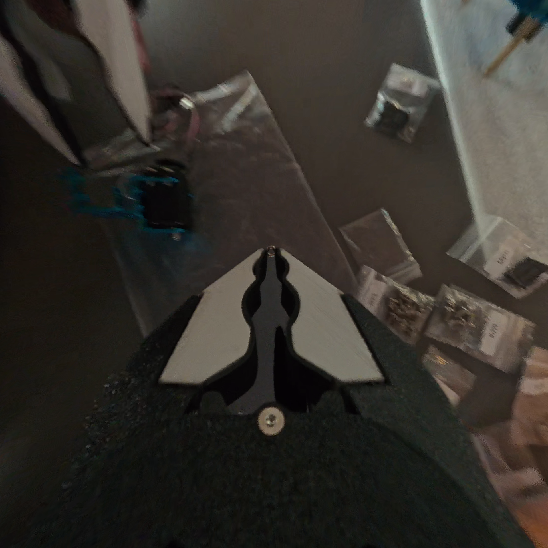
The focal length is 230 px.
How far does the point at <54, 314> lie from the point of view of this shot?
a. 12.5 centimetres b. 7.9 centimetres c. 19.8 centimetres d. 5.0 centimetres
c. 19.8 centimetres
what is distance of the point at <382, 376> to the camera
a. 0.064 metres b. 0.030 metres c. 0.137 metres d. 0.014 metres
a. 0.064 metres
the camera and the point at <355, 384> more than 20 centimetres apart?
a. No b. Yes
a. No
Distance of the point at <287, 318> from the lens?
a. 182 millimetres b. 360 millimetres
a. 182 millimetres
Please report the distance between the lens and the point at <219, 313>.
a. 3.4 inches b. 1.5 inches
a. 3.4 inches
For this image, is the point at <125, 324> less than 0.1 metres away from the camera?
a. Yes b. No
b. No
